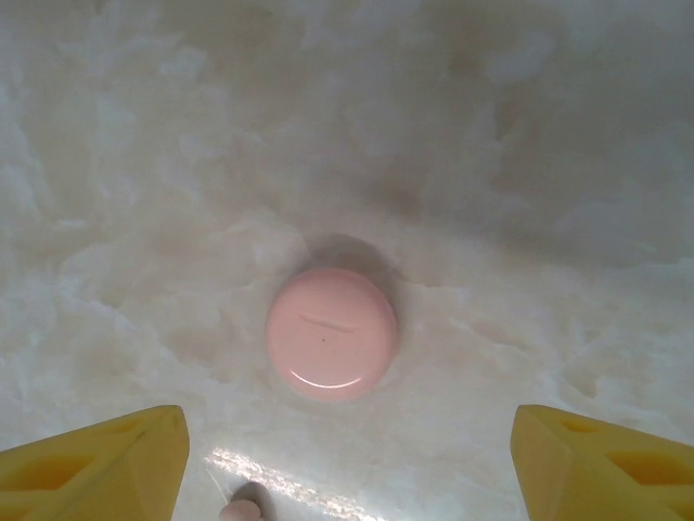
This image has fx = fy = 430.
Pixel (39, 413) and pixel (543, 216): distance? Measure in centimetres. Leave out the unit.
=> 23.2
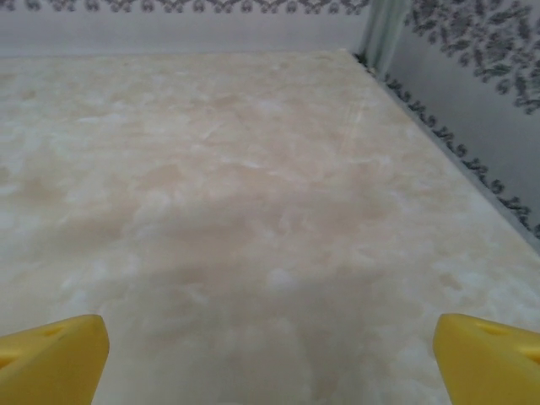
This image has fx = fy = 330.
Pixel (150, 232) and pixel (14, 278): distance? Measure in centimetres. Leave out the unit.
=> 7.7
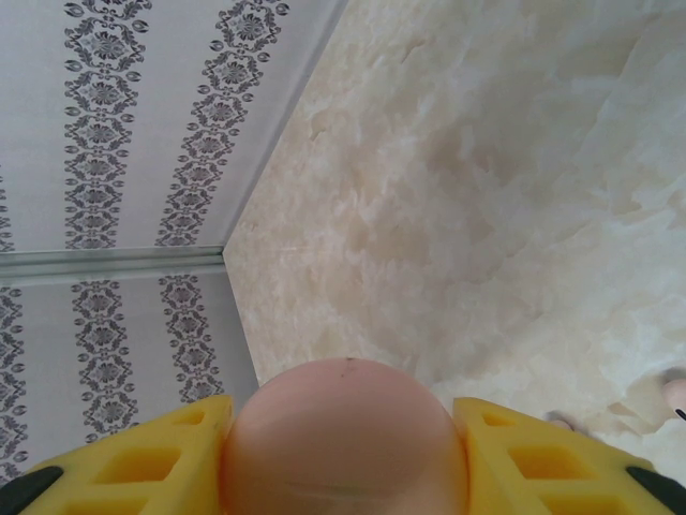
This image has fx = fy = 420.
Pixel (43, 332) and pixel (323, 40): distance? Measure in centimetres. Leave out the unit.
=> 57.6
